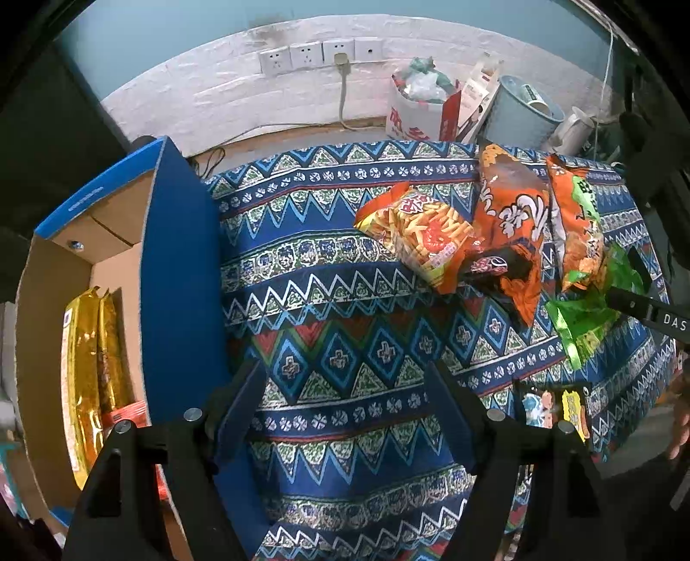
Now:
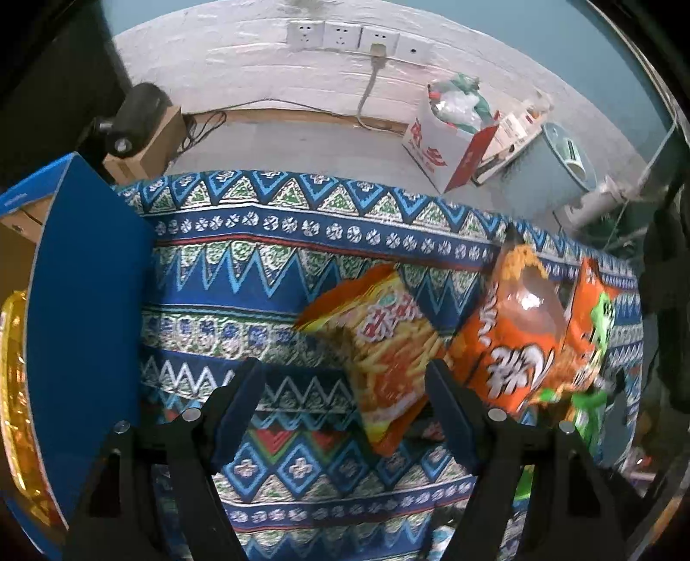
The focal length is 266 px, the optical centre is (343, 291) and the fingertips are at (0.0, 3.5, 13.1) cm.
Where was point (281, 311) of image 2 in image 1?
[339, 228]
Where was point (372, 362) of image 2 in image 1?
[415, 224]
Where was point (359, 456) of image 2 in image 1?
[432, 332]
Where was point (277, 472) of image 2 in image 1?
[367, 359]
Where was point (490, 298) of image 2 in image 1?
[483, 186]
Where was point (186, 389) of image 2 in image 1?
[274, 307]
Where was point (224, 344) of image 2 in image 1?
[302, 257]
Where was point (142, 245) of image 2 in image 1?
[214, 219]
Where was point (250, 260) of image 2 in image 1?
[307, 201]
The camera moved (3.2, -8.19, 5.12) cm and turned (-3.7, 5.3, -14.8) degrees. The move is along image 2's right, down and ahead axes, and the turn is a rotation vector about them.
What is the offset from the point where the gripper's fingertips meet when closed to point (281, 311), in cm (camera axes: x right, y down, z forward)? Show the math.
In image 1: (339, 228)
Lens distortion: small
With the camera's turn undone = (339, 228) rotated by (3.7, -5.3, 14.8) degrees = (333, 207)
Shift in y = 207 - 311 = -104 px
Pixels from centre = 207 - 291 = -84 px
Depth = (focal length * move down - pixels from centre * move ahead) / shift = (266 * (-8.19) - (-84) * 5.12) / (-104) = (-2178.54 - (-430.08)) / (-104) = -1748.46 / (-104) = 16.8 cm
Right of the camera = (x - centre x) * depth / focal length = (281 - 343) * 16.8 / 266 = -3.9 cm
Down from the camera = (y - centre y) * depth / focal length = (311 - 291) * 16.8 / 266 = 1.3 cm
From the fingertips = (right, down, depth) - fingertips = (-3.9, 1.3, 16.8) - (0.0, 3.5, 13.1) = (-3.9, -2.2, 3.7) cm
Between the fingers? no
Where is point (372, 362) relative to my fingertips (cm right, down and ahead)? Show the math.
In image 1: (415, 224)
Lens distortion: small
With the camera's turn undone = (415, 224) rotated by (3.7, -5.3, 14.8) degrees = (407, 225)
Shift in y = 225 - 362 = -137 px
Pixels from centre = 225 - 291 = -66 px
Depth = (focal length * move down - pixels from centre * move ahead) / shift = (266 * (-8.19) - (-66) * 5.12) / (-137) = (-2178.54 - (-337.92)) / (-137) = -1840.62 / (-137) = 13.4 cm
Right of the camera = (x - centre x) * depth / focal length = (372 - 343) * 13.4 / 266 = 1.5 cm
Down from the camera = (y - centre y) * depth / focal length = (362 - 291) * 13.4 / 266 = 3.6 cm
From the fingertips = (right, down, depth) - fingertips = (1.5, 3.6, 13.4) - (0.0, 3.5, 13.1) = (1.5, 0.1, 0.3) cm
Between the fingers? yes
